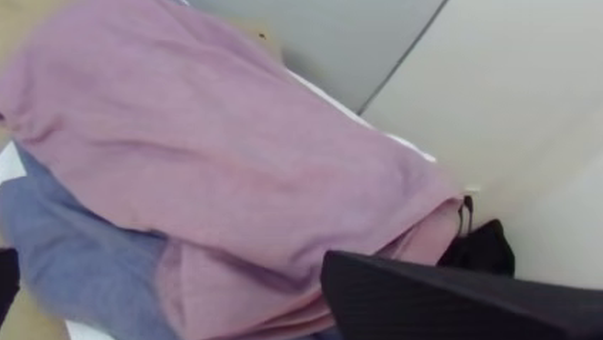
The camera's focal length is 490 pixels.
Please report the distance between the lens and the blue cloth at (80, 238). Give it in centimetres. 28.2 cm
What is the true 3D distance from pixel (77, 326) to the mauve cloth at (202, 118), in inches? 6.3 in
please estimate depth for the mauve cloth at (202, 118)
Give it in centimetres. 25.8 cm
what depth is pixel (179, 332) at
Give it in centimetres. 22.4 cm
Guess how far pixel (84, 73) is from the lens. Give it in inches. 10.8 in
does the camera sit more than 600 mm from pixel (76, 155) no
